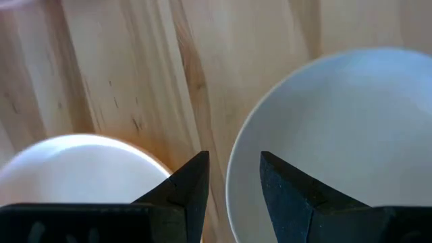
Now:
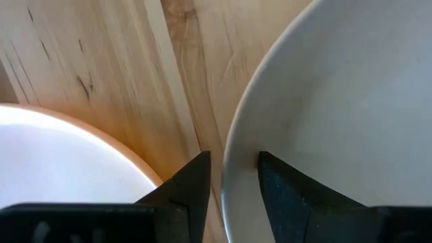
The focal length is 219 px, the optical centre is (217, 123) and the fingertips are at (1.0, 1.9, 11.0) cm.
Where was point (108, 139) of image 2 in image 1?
[149, 155]
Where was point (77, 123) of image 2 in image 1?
[131, 145]
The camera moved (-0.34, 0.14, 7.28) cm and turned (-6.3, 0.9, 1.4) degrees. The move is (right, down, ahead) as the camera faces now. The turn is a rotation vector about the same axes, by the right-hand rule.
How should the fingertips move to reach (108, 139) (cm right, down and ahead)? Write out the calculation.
In image 1: (149, 155)
Lens distortion: small
Without the rotation = (149, 155) rotated by (6.3, -0.9, -1.4) degrees = (146, 132)
Disparity in x = 146 - 108 = 38 px
Pixels from centre = 146 - 217 = -71 px
Depth = (focal length × move right - pixels from centre × move ahead) / disparity = (219 × (-0.34) - (-71) × 7.28) / 38 = (-74.46 - (-516.88)) / 38 = 442.42 / 38 = 11.6 cm
Right of the camera = (x - centre x) × depth / focal length = (108 - 217) × 11.6 / 219 = -5.8 cm
Down from the camera = (y - centre y) × depth / focal length = (139 - 123) × 11.6 / 219 = 0.8 cm
From the fingertips = (right, down, depth) - fingertips = (-5.8, 0.8, 11.6) - (1.0, 1.9, 11.0) = (-6.8, -1.1, 0.6) cm
Between the fingers? no
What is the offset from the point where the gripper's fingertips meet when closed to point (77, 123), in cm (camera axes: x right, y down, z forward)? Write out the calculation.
In image 1: (131, 145)
Lens distortion: small
Without the rotation = (131, 145) rotated by (6.3, -0.9, -1.4) degrees = (128, 123)
Disparity in x = 128 - 77 = 51 px
Pixels from centre = 128 - 217 = -89 px
Depth = (focal length × move right - pixels from centre × move ahead) / disparity = (219 × (-0.34) - (-89) × 7.28) / 51 = (-74.46 - (-647.92)) / 51 = 573.46 / 51 = 11.2 cm
Right of the camera = (x - centre x) × depth / focal length = (77 - 217) × 11.2 / 219 = -7.2 cm
Down from the camera = (y - centre y) × depth / focal length = (123 - 123) × 11.2 / 219 = 0.0 cm
From the fingertips = (right, down, depth) - fingertips = (-7.2, 0.0, 11.2) - (1.0, 1.9, 11.0) = (-8.2, -1.9, 0.2) cm
Between the fingers? no
